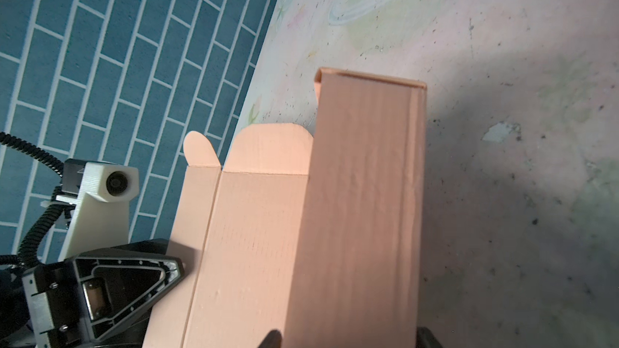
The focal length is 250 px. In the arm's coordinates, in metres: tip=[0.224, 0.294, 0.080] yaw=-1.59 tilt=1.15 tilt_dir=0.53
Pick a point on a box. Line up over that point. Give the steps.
Box: pixel (359, 217)
Spot straight below the gripper: (438, 334)
Gap right in the picture: about 0.024 m, after correcting for the viewing angle (in raw pixels, the point is left of the landing spot)
Gap up in the picture: about 0.036 m
Picture right, in the arm's axes = (cos(yaw), sin(yaw)) = (cos(-1.59), sin(-1.59)) = (-0.019, -1.000)
Picture up, in the arm's axes = (-sin(yaw), cos(yaw)) = (1.000, -0.019)
Move = gap right * picture right + gap up * picture up = 0.024 * (-0.019, -1.000) + 0.036 * (1.000, -0.019) = (0.036, -0.025) m
Target = tip + move = (0.224, 0.294) + (0.036, -0.025) = (0.260, 0.269) m
Length of the move = sqrt(0.036^2 + (-0.025)^2) = 0.044 m
Lined up already (within 0.02 m)? 0.044 >= 0.02, so no
